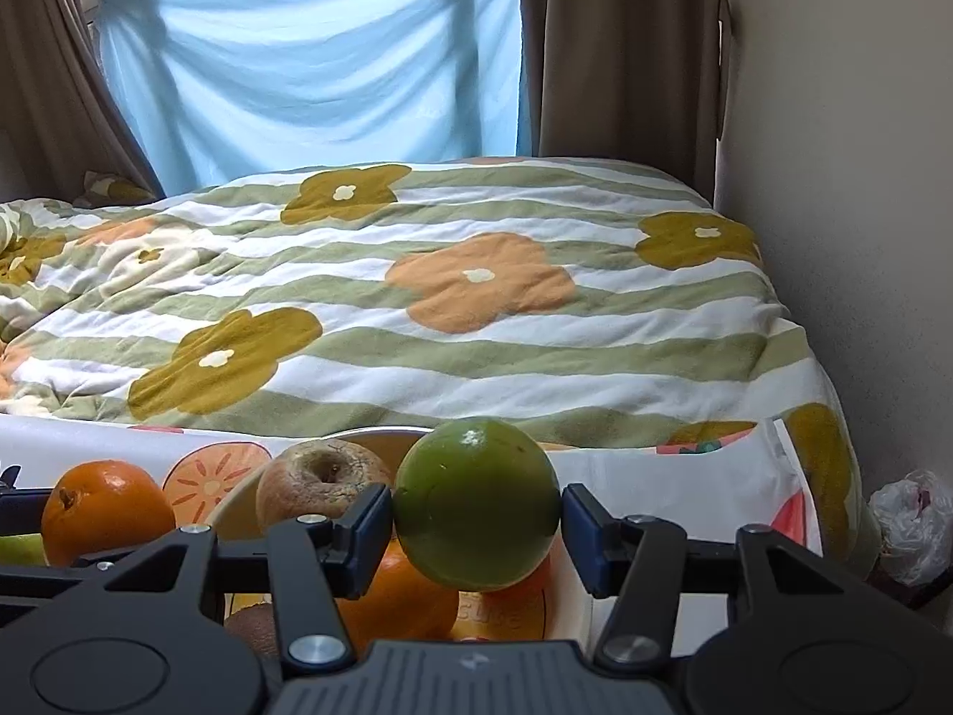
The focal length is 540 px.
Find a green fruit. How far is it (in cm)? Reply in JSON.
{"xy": [476, 505], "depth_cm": 12.9}
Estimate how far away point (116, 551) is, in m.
0.146
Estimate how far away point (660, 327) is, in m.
0.694
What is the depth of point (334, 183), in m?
1.133
